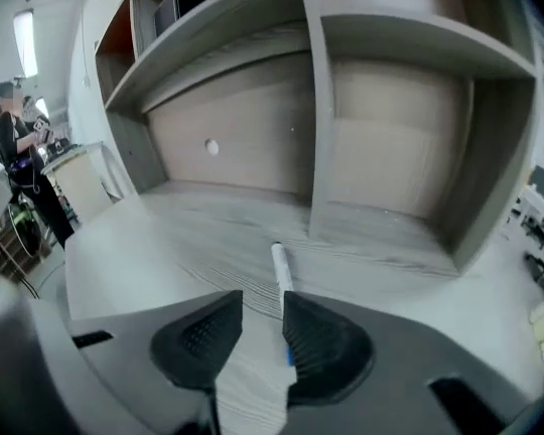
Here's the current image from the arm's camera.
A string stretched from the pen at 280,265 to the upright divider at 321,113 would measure 15 centimetres.
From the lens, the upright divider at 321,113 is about 11 centimetres away.
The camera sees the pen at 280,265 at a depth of 17 centimetres.
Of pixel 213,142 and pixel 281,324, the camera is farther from pixel 213,142.
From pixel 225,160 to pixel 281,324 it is 35 centimetres.
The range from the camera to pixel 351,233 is 21 centimetres.
